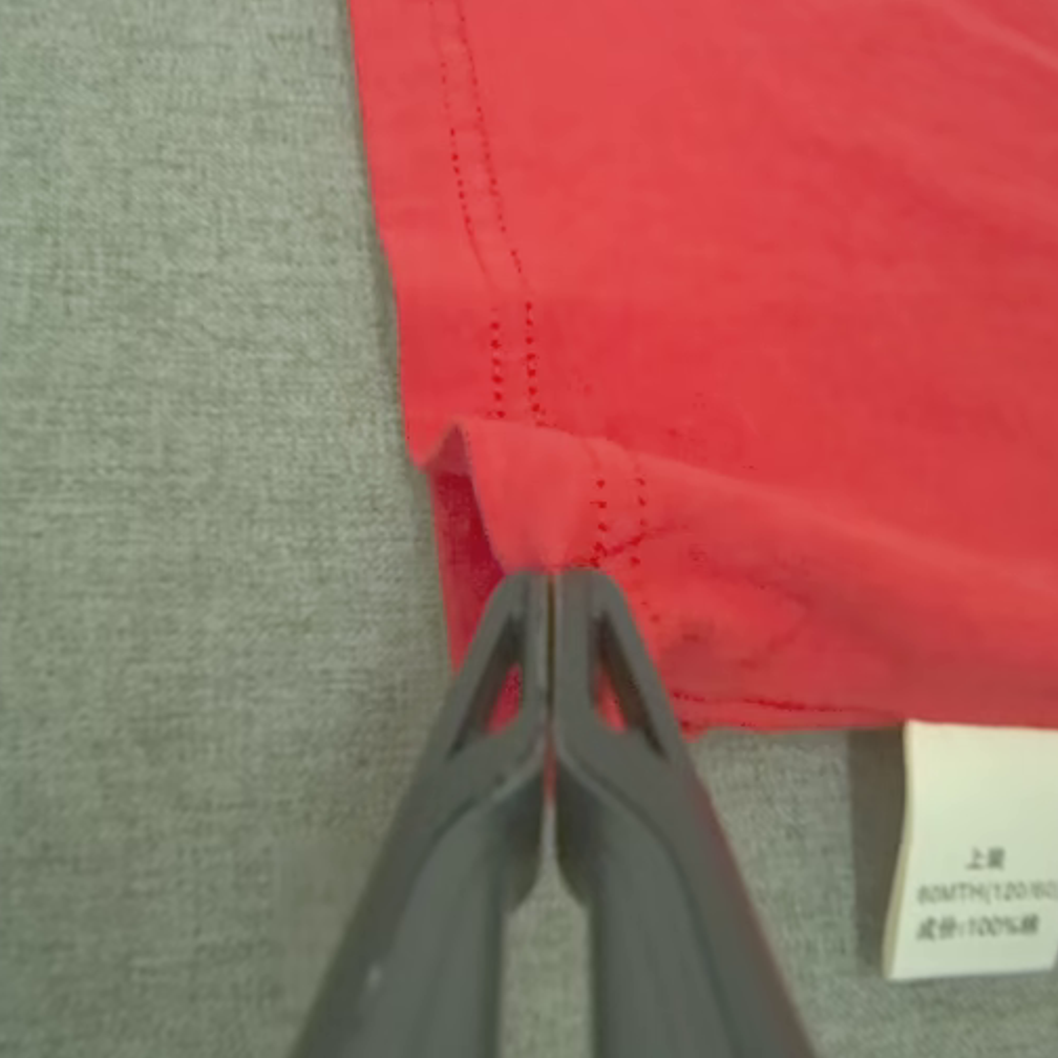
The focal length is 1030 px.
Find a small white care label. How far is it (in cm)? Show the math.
Location: (979, 853)
Edges: (972, 976), (997, 730)
Apparent span = sqrt((997 - 972)^2 + (976 - 730)^2) = 247 px
Real span: about 3.0 cm
Depth = focal length * real span / apparent span = 1030 * 3.0 / 247 = 12.5 cm
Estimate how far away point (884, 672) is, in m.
0.129
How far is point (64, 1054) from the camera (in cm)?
10.1
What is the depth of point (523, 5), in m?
0.160
